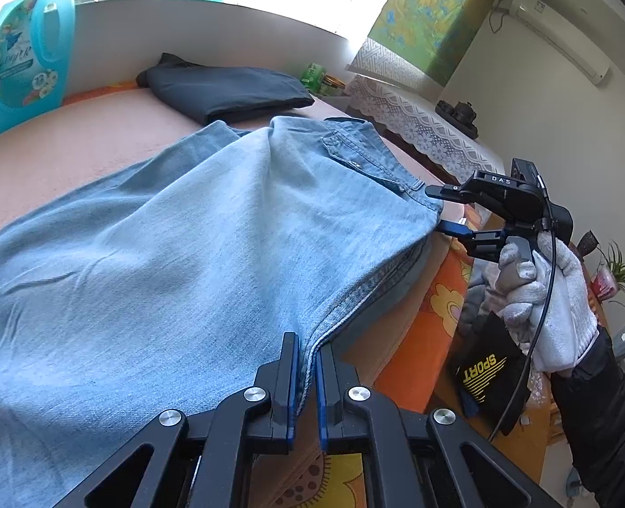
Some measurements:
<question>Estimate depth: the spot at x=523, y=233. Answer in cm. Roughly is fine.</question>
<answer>about 20 cm</answer>
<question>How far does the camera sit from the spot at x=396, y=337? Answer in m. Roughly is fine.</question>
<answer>about 0.19 m</answer>
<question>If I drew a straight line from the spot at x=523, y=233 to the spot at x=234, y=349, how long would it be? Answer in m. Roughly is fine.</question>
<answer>about 0.26 m</answer>
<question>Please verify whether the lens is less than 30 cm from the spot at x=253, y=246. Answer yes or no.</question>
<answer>yes</answer>
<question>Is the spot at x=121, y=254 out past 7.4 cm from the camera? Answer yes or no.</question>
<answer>yes</answer>
